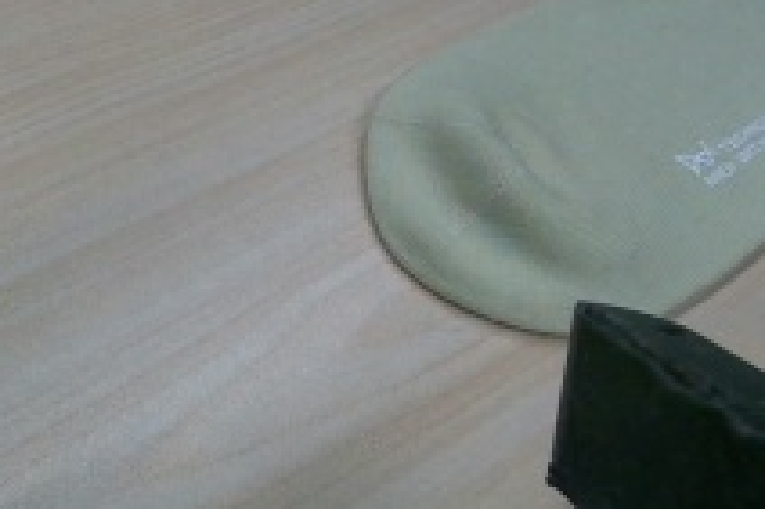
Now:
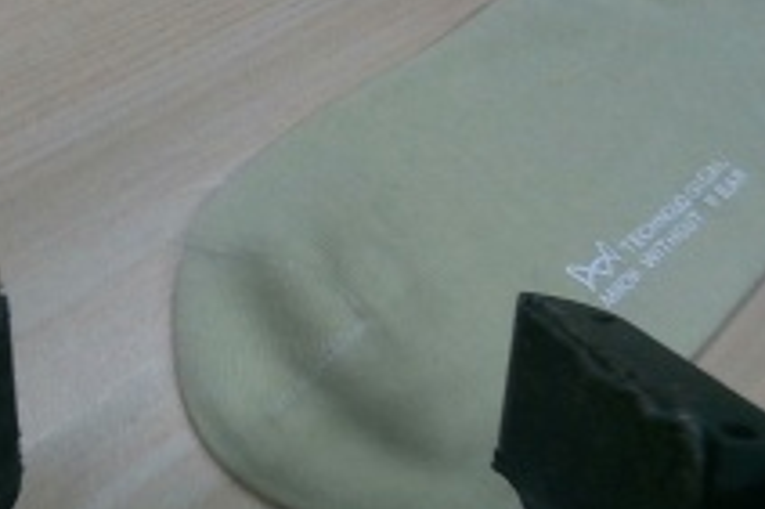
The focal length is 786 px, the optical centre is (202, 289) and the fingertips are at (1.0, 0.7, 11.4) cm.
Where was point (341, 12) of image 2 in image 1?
out of view
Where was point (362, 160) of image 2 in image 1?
[509, 66]
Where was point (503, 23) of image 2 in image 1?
out of view
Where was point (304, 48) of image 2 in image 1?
out of view
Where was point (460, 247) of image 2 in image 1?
[590, 133]
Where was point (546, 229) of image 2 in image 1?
[659, 128]
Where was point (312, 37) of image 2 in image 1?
out of view
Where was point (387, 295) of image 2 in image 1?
[536, 156]
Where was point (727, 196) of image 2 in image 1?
out of view
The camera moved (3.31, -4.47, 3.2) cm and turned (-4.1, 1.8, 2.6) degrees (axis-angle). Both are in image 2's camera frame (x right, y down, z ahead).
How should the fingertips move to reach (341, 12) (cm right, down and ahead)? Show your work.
Same point in image 1: out of view, so can't triangulate
Depth ≈ 17.7 cm
Right of the camera = (x − centre x) × depth ÷ focal length = (341 − 202) × 17.7 ÷ 786 = 3.1 cm
Down from the camera = (y − centre y) × depth ÷ focal length = (12 − 289) × 17.7 ÷ 786 = -6.2 cm
From the fingertips = (right, down, depth) − fingertips = (3.1, -6.2, 17.7) − (1.0, 0.7, 11.4) = (2.1, -6.9, 6.3) cm
If I closed now, would that point be between the fingertips? no
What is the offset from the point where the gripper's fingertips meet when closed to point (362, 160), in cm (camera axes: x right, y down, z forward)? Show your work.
Same point in image 1: (509, 66)
Lens distortion: small
With the camera's turn undone = (509, 66) rotated by (4.1, -1.8, -2.6) degrees = (476, -7)
Parallax in y = -7 − 160 = -167 px
Pixels from centre = -7 − 289 = -296 px
Depth = (focal length × move down − pixels from centre × move ahead) ÷ parallax = (786 × (-4.47) − (-296) × 3.2) ÷ (-167) = (-3513.42 − (-947.2)) ÷ (-167) = -2566.22 ÷ (-167) = 15.4 cm
Right of the camera = (x − centre x) × depth ÷ focal length = (362 − 202) × 15.4 ÷ 786 = 3.1 cm
Down from the camera = (y − centre y) × depth ÷ focal length = (160 − 289) × 15.4 ÷ 786 = -2.5 cm
From the fingertips = (right, down, depth) − fingertips = (3.1, -2.5, 15.4) − (1.0, 0.7, 11.4) = (2.1, -3.2, 4.0) cm
If I closed now, would that point be between the fingertips? no
